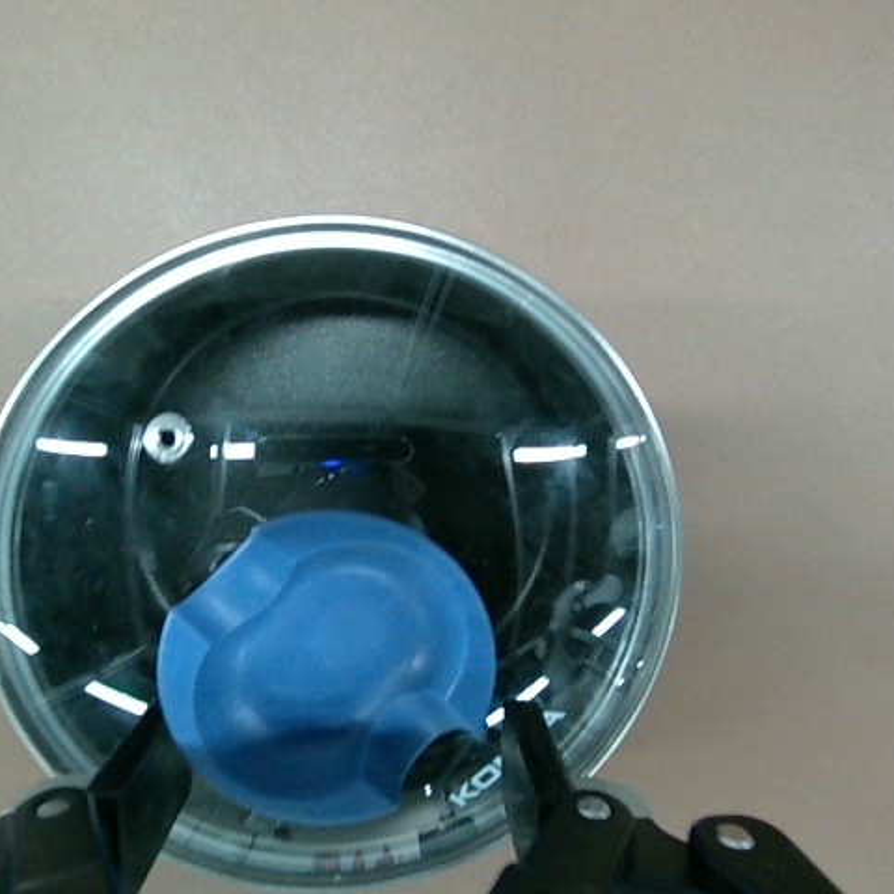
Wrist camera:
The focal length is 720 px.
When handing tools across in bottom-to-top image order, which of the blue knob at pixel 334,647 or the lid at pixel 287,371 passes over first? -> the blue knob
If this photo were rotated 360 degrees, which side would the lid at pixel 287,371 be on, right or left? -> left
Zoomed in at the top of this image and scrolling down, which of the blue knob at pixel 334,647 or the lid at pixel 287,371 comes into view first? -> the lid
